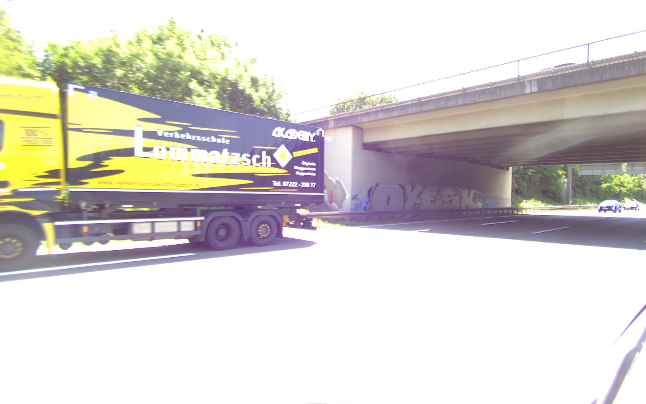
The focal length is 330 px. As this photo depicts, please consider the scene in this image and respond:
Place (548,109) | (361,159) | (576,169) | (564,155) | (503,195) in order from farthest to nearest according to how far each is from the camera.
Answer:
(576,169), (503,195), (564,155), (361,159), (548,109)

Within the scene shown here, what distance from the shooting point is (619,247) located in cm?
1016

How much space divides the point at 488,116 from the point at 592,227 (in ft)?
25.2

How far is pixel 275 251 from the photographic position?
9394 mm

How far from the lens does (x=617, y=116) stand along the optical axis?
15.6m

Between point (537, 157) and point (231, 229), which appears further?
point (537, 157)

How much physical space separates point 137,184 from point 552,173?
6069 cm

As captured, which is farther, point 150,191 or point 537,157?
point 537,157

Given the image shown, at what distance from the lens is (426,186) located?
27994mm

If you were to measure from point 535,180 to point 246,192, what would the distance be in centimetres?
5487

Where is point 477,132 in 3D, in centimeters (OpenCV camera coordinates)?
(958, -380, 2016)

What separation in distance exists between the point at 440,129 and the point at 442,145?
629 cm

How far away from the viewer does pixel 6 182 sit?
6.79m

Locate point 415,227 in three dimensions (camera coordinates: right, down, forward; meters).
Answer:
(5.00, 1.44, 17.24)

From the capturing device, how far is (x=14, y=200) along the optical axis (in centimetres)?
686

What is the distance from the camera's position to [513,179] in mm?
47249

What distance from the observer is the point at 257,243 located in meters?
11.1

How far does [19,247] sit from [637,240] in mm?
18270

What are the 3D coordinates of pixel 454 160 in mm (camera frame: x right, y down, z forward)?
(12570, -3398, 30900)

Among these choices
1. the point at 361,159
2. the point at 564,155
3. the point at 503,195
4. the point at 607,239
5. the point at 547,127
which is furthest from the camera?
the point at 503,195

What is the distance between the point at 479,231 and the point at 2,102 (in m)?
16.3

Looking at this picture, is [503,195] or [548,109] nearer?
[548,109]

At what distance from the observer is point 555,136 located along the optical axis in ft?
71.9
